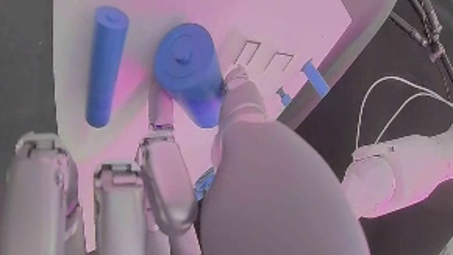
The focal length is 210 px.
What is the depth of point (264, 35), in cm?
16.1
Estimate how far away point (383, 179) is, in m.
0.294
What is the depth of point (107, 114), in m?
0.099
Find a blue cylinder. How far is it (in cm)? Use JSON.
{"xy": [105, 64], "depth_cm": 7.9}
